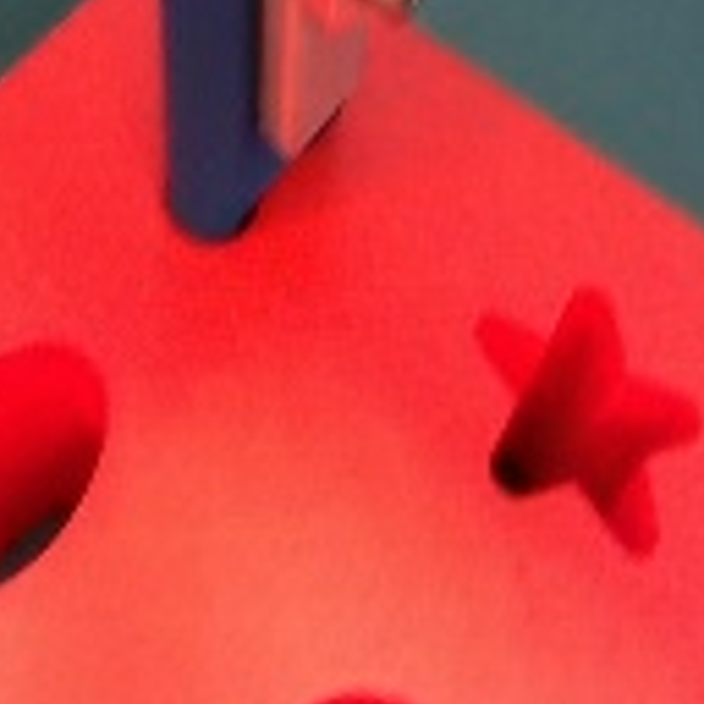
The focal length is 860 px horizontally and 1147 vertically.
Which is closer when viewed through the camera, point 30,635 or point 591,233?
point 30,635

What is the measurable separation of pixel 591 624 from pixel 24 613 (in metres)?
0.08

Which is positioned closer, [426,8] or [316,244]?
[316,244]

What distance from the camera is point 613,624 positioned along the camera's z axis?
13.6cm

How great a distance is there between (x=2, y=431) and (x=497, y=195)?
9.8 cm

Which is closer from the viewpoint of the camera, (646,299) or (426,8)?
(646,299)

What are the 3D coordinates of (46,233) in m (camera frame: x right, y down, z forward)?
(-0.055, -0.016, 0.149)

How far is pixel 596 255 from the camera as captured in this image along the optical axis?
16.5 centimetres

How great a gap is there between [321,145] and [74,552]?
0.248 ft

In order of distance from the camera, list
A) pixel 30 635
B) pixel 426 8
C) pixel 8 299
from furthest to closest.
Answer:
pixel 426 8 → pixel 8 299 → pixel 30 635

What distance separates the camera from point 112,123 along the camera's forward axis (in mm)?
161

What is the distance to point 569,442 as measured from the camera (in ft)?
0.58

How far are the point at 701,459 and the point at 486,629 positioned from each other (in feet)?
0.14

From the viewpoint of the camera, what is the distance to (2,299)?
0.464 feet

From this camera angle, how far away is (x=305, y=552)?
0.13m

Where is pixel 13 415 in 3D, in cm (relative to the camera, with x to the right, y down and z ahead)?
(-6.0, 0.9, 14.7)

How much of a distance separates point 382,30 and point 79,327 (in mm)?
83

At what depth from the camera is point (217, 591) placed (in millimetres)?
128

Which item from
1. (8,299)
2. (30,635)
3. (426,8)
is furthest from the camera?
(426,8)

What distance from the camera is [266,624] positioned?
0.13 metres

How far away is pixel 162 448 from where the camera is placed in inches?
5.33

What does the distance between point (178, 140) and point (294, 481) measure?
0.153 ft

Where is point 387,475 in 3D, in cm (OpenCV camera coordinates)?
(0.5, 1.4, 14.0)
